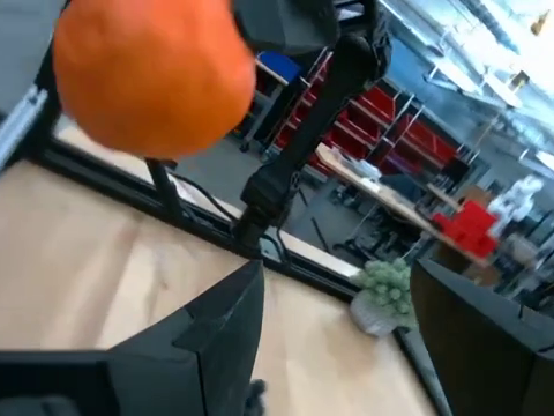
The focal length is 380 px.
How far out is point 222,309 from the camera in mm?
74

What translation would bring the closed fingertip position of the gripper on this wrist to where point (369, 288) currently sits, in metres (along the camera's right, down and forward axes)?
(0.153, 0.128, 0.564)

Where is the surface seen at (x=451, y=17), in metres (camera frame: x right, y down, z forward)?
(1.981, -2.148, 4.080)

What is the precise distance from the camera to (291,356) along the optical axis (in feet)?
1.706

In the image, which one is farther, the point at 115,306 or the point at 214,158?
the point at 214,158

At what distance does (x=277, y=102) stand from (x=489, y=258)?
8.420 feet

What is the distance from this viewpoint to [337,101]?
58.9 centimetres

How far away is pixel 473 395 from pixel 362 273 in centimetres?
65.0

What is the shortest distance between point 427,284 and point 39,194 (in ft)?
1.782

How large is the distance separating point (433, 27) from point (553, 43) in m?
1.232

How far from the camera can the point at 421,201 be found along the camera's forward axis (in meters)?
3.317

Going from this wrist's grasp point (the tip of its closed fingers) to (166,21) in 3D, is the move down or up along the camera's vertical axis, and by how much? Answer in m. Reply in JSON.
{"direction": "up", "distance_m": 0.084}

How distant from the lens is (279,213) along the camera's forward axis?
65.9 centimetres

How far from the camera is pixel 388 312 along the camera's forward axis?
65.1 cm

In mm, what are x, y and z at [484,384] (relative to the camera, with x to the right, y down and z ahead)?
(39, 33, 68)

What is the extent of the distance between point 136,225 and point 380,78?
1.436ft

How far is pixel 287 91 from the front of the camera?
12.975 ft

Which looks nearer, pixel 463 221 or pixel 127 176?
pixel 127 176

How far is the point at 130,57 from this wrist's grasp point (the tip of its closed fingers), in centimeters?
10.1

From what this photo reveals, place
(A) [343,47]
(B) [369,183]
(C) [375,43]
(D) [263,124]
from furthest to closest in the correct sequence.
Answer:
1. (D) [263,124]
2. (B) [369,183]
3. (A) [343,47]
4. (C) [375,43]

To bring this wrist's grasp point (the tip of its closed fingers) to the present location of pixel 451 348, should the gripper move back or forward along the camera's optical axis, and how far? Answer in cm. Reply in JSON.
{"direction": "back", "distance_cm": 2.9}

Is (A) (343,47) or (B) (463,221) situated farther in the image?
(B) (463,221)

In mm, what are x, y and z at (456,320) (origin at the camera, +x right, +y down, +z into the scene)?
(38, 24, 77)

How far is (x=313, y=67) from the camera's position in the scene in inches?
152.66

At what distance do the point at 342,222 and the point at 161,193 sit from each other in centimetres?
346.2

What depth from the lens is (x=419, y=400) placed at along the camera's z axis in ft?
1.984

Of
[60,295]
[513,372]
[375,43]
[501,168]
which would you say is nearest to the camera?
[513,372]
